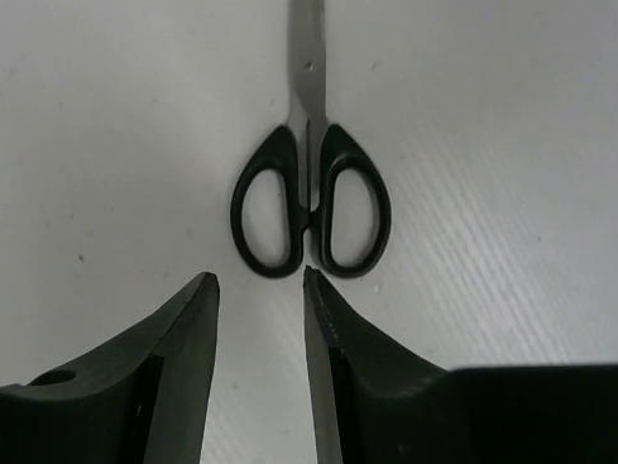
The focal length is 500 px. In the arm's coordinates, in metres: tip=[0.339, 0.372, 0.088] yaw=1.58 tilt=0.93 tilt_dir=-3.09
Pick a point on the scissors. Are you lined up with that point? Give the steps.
Scissors: at (333, 153)
Where the gripper would land if lowered vertically: (272, 271)
Error right in the image ≈ 0.024 m
Error up in the image ≈ 0.047 m
Image right, in the arm's axes = (cos(yaw), sin(yaw)) = (cos(1.58), sin(1.58)) = (-0.009, 1.000)
Image up, in the arm's axes = (-sin(yaw), cos(yaw)) = (-1.000, -0.009)
Move = error right × image right + error up × image up = 0.024 × (-0.009, 1.000) + 0.047 × (-1.000, -0.009) = (-0.047, 0.024) m
Goal = tip + move = (0.339, 0.372) + (-0.047, 0.024) = (0.292, 0.396) m
Distance to move = √((-0.047)² + 0.024²) = 0.053 m
Lined up (within 0.02 m)? 0.053 ≥ 0.02, so no
